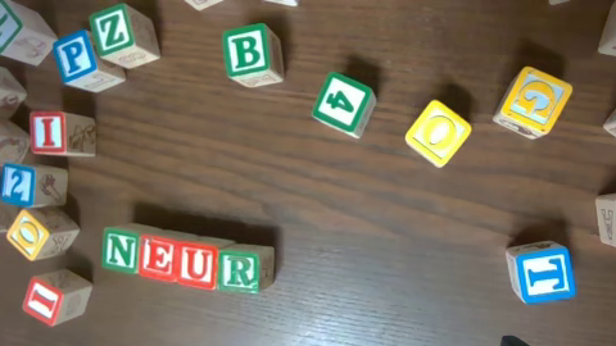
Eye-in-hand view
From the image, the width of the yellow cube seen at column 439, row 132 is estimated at three centimetres.
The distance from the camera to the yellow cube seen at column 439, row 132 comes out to twenty-five centimetres.
